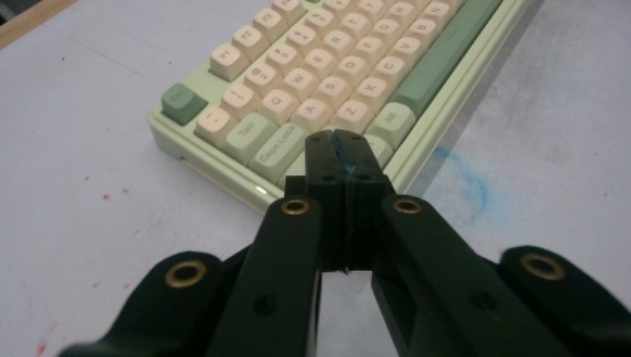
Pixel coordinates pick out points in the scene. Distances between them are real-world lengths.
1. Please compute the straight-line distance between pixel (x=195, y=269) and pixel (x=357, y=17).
around 186 millimetres
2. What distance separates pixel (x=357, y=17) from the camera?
around 199 millimetres
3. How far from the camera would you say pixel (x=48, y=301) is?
around 163 millimetres
